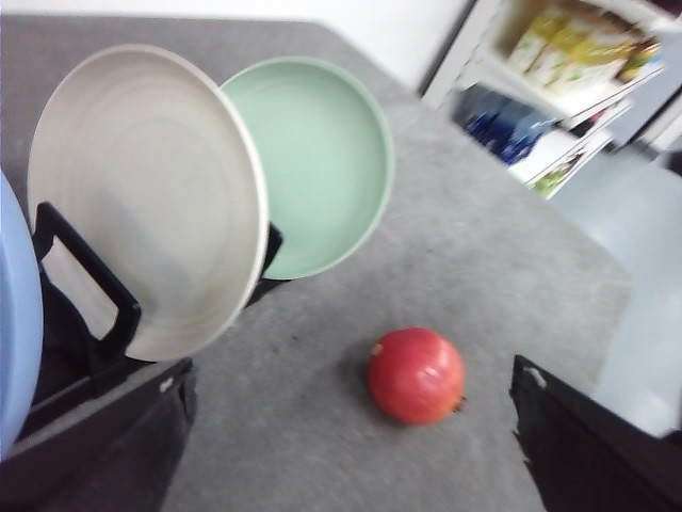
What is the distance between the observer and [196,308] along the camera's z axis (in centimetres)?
33.5

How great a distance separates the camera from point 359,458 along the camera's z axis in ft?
1.276

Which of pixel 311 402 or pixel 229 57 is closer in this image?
pixel 311 402

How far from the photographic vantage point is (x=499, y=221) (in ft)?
2.513

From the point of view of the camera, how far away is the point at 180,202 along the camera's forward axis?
34.2 centimetres

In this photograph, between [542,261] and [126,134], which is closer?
[126,134]

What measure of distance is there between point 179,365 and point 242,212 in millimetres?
207

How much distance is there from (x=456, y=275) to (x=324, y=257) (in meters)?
0.236

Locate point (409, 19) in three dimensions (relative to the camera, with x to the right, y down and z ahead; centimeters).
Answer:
(13.7, -58.9, 121.7)

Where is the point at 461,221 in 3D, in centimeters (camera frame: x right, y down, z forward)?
(15.8, -5.0, 71.4)

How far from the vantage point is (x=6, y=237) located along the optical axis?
19.9 centimetres

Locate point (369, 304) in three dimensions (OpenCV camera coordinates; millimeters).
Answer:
(15, 52, 513)

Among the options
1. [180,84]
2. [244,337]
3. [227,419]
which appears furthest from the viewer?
[244,337]

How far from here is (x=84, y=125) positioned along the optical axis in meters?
0.359

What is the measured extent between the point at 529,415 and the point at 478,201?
2.299 ft

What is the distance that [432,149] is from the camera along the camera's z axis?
0.842 metres

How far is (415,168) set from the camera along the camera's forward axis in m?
0.767

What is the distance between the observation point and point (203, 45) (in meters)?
0.730

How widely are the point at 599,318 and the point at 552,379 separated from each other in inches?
25.85

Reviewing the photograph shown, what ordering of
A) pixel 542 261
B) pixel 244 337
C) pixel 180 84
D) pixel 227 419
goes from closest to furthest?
pixel 180 84
pixel 227 419
pixel 244 337
pixel 542 261

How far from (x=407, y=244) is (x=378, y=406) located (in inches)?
9.55

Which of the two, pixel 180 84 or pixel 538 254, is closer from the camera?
pixel 180 84

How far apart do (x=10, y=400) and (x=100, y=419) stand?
0.155 m
